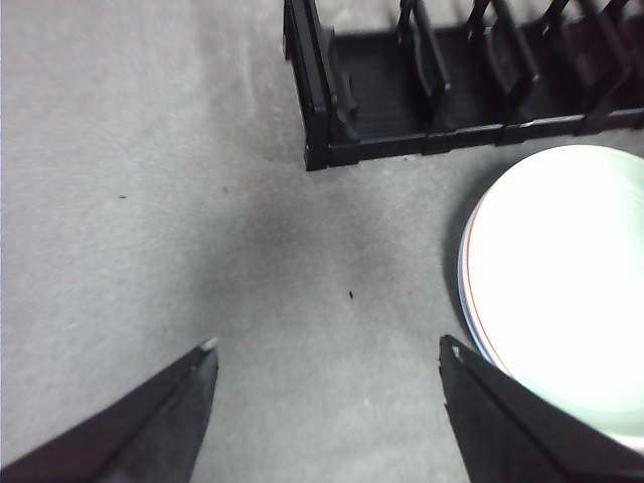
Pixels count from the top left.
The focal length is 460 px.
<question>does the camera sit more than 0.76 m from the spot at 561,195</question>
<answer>No.</answer>
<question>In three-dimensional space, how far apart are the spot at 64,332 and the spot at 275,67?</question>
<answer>About 25.5 cm.</answer>
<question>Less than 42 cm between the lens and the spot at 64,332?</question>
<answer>Yes.</answer>
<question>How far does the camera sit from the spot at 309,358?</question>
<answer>30.7 cm.</answer>
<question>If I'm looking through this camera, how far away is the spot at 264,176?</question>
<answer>Its depth is about 34.9 cm.</answer>
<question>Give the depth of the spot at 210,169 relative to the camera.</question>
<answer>Roughly 34.6 cm.</answer>
